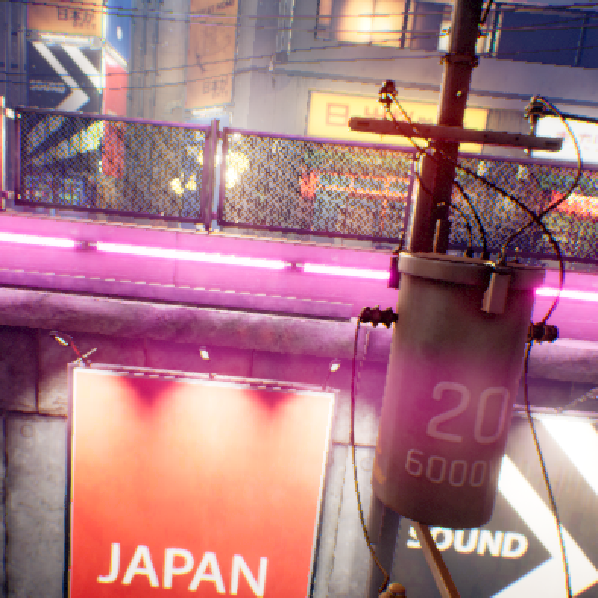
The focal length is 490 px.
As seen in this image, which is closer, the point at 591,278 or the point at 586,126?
the point at 591,278

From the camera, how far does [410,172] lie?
5996 millimetres

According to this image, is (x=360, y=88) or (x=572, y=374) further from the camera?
(x=360, y=88)

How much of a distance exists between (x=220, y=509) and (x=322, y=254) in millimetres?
2994

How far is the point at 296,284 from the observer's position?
5.67 m

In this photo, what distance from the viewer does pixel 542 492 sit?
16.6 ft

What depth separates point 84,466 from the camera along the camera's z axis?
490cm

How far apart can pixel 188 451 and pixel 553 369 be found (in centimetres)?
399

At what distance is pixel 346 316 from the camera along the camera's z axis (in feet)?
17.2

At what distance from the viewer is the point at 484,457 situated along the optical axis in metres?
2.90

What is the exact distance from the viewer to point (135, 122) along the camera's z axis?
5819 millimetres

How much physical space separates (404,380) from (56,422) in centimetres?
439

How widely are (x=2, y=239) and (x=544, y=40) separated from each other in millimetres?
17111

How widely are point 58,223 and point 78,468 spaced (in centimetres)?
272

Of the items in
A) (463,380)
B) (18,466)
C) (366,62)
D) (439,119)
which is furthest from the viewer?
(366,62)

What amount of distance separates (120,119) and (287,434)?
417 centimetres

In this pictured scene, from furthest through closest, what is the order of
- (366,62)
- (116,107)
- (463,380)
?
(116,107)
(366,62)
(463,380)

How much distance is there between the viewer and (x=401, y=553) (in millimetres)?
5138

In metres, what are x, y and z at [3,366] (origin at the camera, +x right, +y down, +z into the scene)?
(-3.35, 0.77, 5.36)

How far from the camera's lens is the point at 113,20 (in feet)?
59.0

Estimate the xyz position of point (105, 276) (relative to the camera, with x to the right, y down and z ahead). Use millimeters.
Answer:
(-2266, -246, 5596)

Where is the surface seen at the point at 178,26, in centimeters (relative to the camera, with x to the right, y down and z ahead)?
(-515, -1149, 2075)
